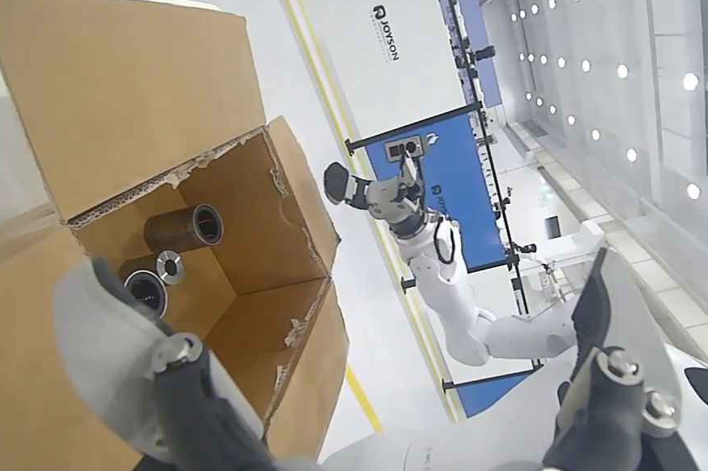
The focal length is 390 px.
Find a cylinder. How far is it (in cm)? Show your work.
Position in the image: (196, 226)
Opposite edges: (179, 210), (188, 250)
Span in pixels = sqrt((188 - 179)^2 + (250 - 210)^2) = 41 px
True span: about 4.9 cm
Depth = focal length * true span / span in pixels = 390 * 4.9 / 41 = 46.6 cm
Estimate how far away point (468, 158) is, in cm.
322.1
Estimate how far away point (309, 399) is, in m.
0.437
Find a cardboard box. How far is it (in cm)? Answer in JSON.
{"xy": [138, 105], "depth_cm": 25.9}
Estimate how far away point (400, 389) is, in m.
3.075
